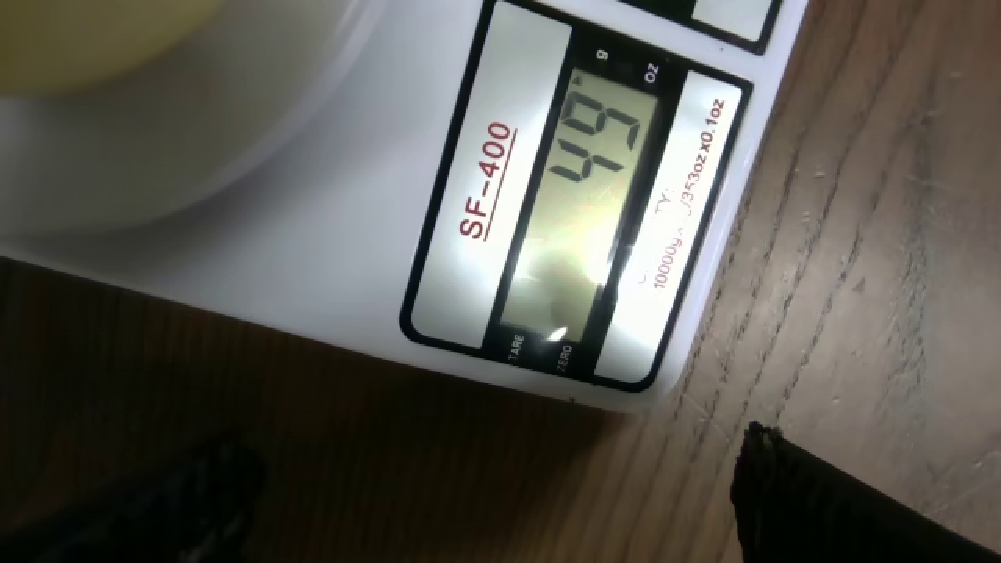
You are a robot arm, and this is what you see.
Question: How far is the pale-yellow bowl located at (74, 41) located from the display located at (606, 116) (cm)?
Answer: 8.7 cm

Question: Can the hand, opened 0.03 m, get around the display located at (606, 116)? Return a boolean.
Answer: true

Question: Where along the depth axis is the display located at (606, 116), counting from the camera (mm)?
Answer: 100 mm

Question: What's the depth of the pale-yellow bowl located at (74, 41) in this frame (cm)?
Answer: 7.4 cm

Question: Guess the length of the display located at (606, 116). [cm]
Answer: 5.2 cm

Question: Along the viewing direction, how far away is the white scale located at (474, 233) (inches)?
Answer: 3.9 in

